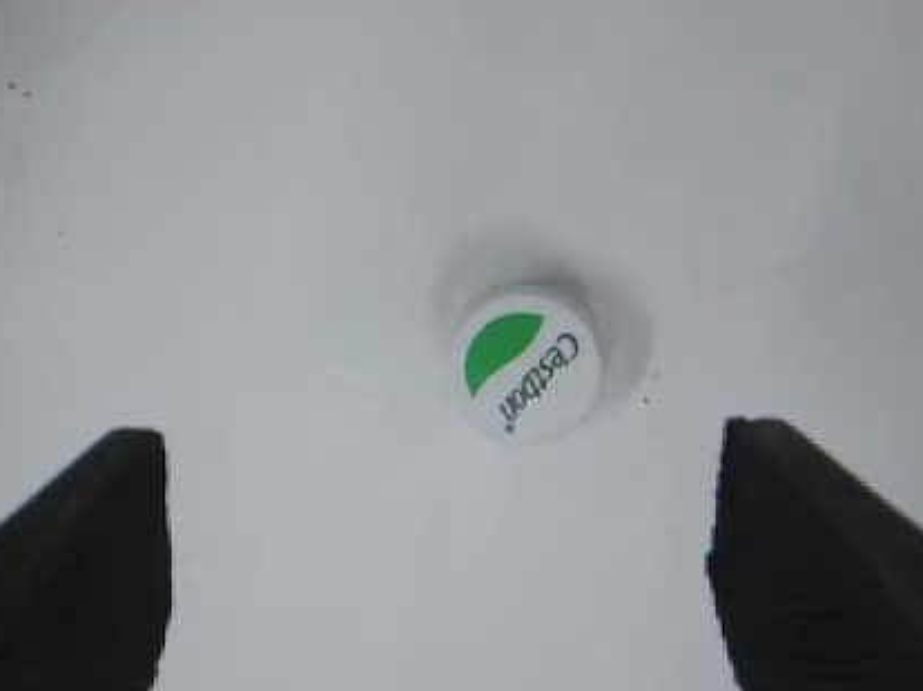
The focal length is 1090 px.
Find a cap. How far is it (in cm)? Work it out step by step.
Position in the image: (525, 368)
Opposite edges: (511, 291), (548, 438)
Size in pixels = sqrt((548 - 511)^2 + (438 - 291)^2) = 152 px
Physical size ≈ 2.9 cm
Depth = focal length * physical size / size in pixels = 1090 * 2.9 / 152 = 20.8 cm
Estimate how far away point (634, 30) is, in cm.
20.4
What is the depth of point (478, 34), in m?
0.208
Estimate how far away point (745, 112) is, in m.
0.204
